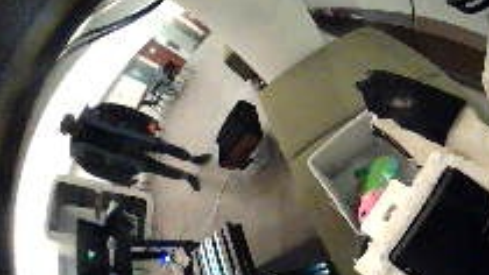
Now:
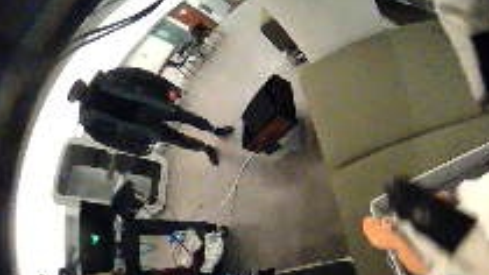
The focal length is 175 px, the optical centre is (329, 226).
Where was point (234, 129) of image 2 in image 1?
[210, 155]
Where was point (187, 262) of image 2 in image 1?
out of view
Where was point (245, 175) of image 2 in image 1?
[225, 195]
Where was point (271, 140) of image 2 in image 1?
[243, 156]
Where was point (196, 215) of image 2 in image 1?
[183, 237]
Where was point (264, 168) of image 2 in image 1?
[240, 185]
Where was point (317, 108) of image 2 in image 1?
[278, 120]
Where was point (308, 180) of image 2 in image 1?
[278, 188]
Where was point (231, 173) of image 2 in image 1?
[212, 195]
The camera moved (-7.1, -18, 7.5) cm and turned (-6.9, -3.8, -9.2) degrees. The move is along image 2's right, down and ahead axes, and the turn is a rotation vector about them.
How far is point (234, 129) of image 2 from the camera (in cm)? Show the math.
Same point in image 1: (210, 155)
Lens distortion: too large to triangulate
Depth by eye ≈ 155.0 cm
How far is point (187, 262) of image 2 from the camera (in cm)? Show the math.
Same point in image 1: out of view, so can't triangulate
Depth by eye ≈ 111.4 cm
